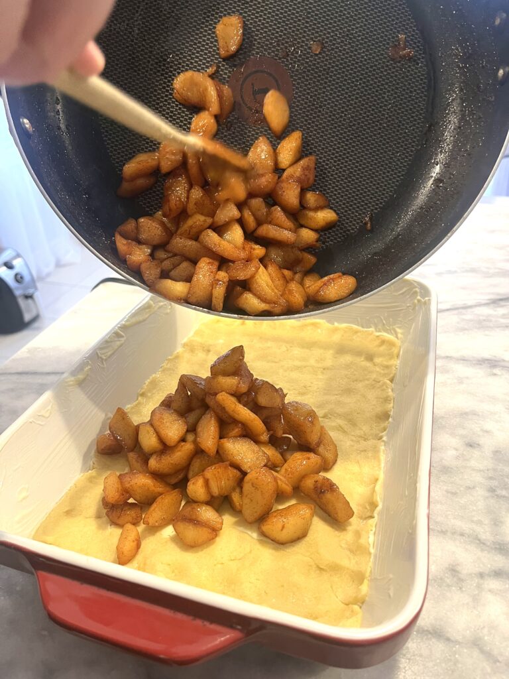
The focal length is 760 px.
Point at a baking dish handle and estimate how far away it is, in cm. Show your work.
Pixel: (132, 622)
Edges: (42, 594), (235, 645)
Size in pixels = √((235 - 42)² + (645 - 594)²) = 200 px
True size ≈ 13.4 cm
Depth = focal length × true size / size in pixels = 760 × 13.4 / 200 = 50.9 cm
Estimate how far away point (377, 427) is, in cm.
76.1
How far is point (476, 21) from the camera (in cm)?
56.8
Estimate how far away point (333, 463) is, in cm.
70.6
